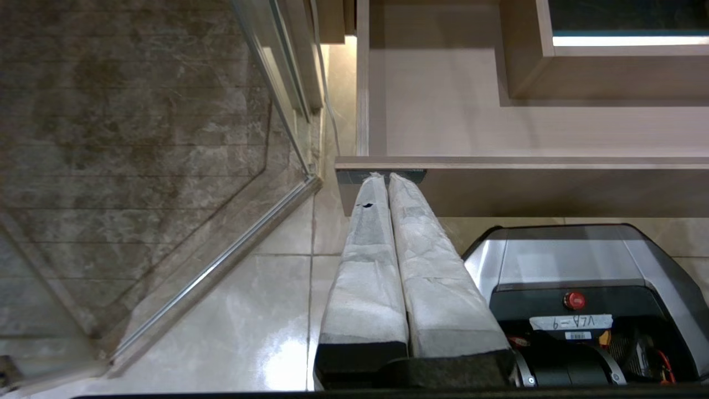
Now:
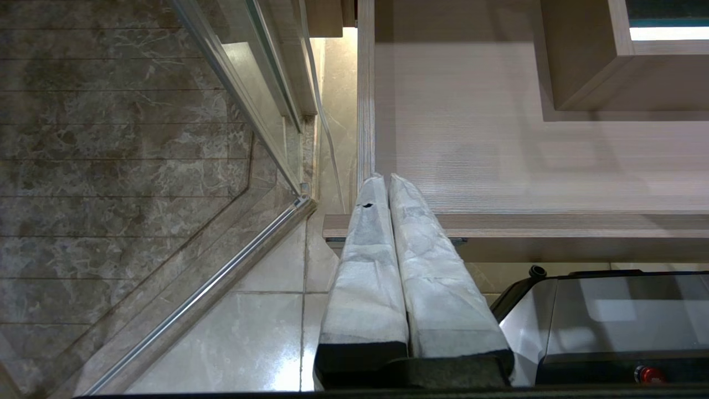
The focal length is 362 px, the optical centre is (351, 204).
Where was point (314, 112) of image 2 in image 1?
[321, 105]
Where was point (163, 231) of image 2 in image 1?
[194, 204]
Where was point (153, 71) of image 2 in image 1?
[183, 71]
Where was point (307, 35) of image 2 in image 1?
[318, 42]
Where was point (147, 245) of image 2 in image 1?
[181, 216]
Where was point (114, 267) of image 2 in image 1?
[154, 233]
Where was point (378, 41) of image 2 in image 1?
[372, 48]
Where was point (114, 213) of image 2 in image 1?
[153, 189]
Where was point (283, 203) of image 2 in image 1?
[294, 180]
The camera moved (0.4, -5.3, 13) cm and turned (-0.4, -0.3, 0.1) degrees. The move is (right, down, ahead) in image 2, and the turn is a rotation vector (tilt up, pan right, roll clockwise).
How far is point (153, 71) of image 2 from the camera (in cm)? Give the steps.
Match in image 1: (183, 71)
Lens distortion: small
Without the rotation = (183, 71) rotated by (0.4, 0.3, -0.1) degrees = (185, 69)
Parallax in x = 185 - 153 = 32 px
Pixels from centre = 185 - 351 = -166 px
Depth = (focal length * move right - pixels from centre * move ahead) / parallax = (362 * 0.4 - (-166) * 13) / 32 = (144.8 - (-2158)) / 32 = 2302.8 / 32 = 72.0 cm
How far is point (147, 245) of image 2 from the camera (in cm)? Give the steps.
Match in image 1: (181, 216)
Lens distortion: small
Without the rotation = (181, 216) rotated by (0.4, 0.3, -0.1) degrees = (183, 214)
Parallax in x = 183 - 147 = 36 px
Pixels from centre = 183 - 351 = -168 px
Depth = (focal length * move right - pixels from centre * move ahead) / parallax = (362 * 0.4 - (-168) * 13) / 36 = (144.8 - (-2184)) / 36 = 2328.8 / 36 = 64.7 cm
